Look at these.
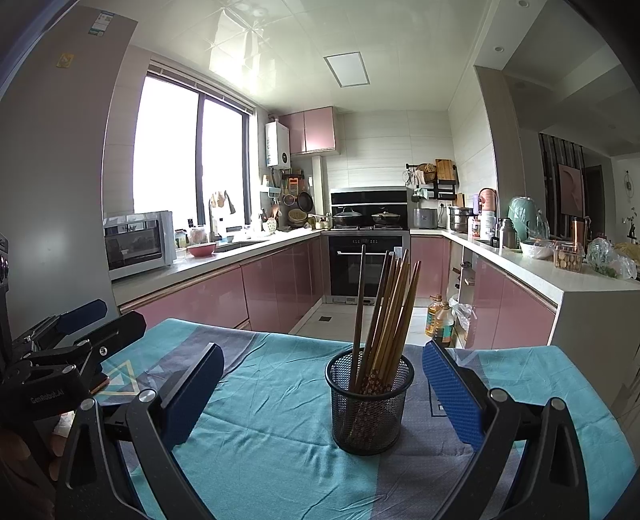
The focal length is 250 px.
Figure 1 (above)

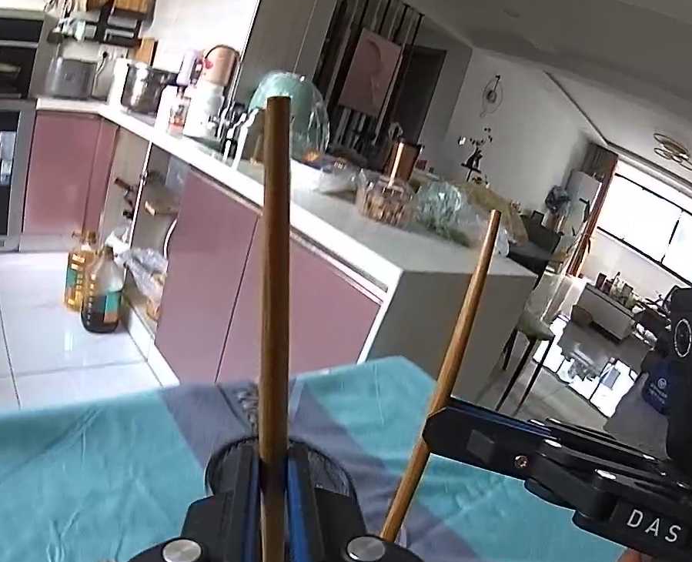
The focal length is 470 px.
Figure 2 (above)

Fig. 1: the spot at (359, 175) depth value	275.5 centimetres.
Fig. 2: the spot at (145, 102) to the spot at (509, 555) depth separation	148.4 centimetres.
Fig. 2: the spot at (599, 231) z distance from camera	593.8 centimetres.
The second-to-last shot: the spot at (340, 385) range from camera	26.2 centimetres.
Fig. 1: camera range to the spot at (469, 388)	6.8 centimetres.
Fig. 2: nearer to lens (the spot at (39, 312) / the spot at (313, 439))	The spot at (313, 439).
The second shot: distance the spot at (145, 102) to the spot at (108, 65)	67.7 centimetres.
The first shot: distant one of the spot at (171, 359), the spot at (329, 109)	The spot at (329, 109).
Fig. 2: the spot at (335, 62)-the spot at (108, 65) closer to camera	The spot at (108, 65).
